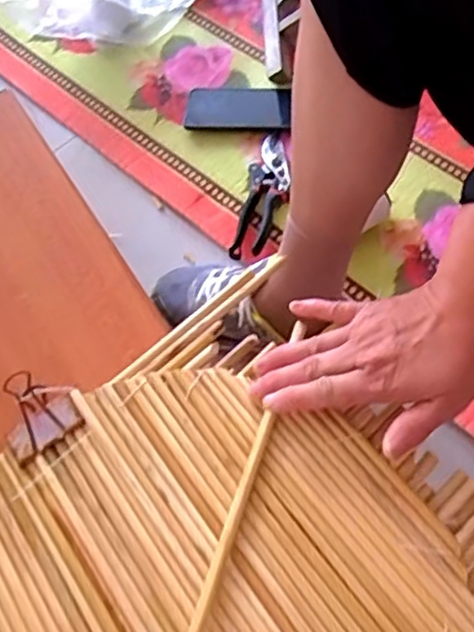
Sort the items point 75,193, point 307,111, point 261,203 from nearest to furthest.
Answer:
point 307,111 < point 75,193 < point 261,203

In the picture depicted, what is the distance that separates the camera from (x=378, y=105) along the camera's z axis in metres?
0.48

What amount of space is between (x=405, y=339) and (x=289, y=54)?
62.9 centimetres

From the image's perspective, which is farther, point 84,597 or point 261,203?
point 261,203

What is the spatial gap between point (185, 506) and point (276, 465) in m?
0.07

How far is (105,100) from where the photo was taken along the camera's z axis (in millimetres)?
908

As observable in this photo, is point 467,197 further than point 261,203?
No

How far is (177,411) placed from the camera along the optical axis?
46.1 cm

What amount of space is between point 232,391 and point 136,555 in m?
0.12

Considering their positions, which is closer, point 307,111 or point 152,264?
point 307,111

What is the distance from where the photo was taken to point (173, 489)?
43.9 centimetres

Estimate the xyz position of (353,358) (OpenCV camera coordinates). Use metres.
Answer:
(0.078, 0.027, 0.417)

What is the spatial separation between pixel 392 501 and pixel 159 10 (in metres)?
0.79

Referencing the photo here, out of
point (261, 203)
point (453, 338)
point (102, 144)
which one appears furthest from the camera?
point (102, 144)

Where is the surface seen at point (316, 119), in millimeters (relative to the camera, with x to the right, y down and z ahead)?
(66, -164, 507)

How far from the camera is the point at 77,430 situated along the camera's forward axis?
0.46 meters

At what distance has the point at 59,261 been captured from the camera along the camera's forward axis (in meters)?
0.55

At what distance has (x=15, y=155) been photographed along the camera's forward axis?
587 millimetres

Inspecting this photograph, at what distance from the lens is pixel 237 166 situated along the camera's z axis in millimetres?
831

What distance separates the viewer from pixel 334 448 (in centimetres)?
43.5

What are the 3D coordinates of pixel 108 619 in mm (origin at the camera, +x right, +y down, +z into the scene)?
(-77, 183, 415)

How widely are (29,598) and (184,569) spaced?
97 millimetres

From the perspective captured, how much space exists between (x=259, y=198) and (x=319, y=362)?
40.7cm
